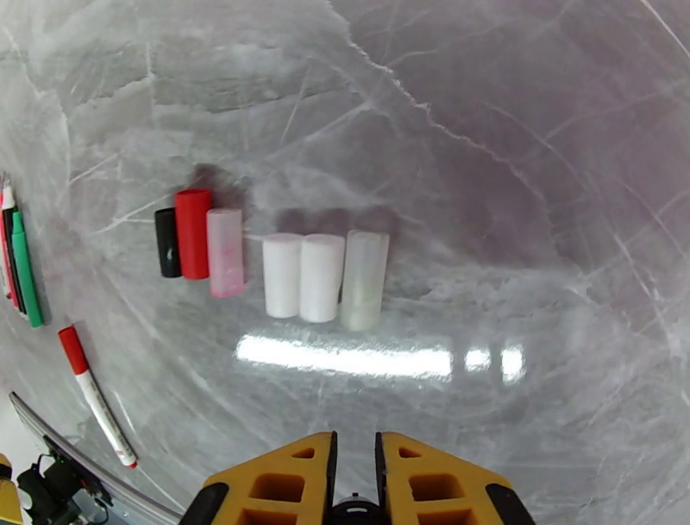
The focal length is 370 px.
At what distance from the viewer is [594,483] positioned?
146 mm

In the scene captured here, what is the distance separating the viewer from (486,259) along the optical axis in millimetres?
130

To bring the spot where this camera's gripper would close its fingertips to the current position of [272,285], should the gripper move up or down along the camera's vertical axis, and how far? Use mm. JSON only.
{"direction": "up", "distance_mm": 41}

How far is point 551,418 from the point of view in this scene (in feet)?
0.464

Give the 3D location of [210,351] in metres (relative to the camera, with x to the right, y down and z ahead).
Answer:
(-0.077, 0.046, 0.180)

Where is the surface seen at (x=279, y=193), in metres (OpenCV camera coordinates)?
(-0.030, -0.028, 0.143)

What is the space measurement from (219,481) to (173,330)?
144 millimetres

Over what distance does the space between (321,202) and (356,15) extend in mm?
76

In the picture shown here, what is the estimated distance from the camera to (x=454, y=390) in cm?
14.9

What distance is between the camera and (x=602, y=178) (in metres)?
0.108

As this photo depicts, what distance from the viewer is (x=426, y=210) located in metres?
0.131

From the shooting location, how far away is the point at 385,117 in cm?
12.4

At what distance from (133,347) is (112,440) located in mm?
131

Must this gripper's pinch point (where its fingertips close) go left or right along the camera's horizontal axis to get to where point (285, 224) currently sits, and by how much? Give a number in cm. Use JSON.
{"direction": "left", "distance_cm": 3.0}

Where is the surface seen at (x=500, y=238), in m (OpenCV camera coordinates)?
(0.053, -0.009, 0.126)

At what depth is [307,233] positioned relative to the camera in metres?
0.146

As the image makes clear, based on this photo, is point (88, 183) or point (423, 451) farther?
point (88, 183)

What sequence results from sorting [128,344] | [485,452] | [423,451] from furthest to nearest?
[128,344]
[485,452]
[423,451]

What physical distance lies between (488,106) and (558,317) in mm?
85

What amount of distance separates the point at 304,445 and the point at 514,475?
143 millimetres

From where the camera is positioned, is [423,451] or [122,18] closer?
[423,451]

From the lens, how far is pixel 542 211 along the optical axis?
0.390ft

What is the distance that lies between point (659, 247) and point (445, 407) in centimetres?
11.9

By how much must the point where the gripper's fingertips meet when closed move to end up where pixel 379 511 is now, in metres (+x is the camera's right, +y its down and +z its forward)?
(0.003, 0.005, -0.024)

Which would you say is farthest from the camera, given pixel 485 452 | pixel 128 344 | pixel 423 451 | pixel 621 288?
pixel 128 344

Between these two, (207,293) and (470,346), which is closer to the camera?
(470,346)

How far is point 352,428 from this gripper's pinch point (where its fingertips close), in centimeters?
8.7
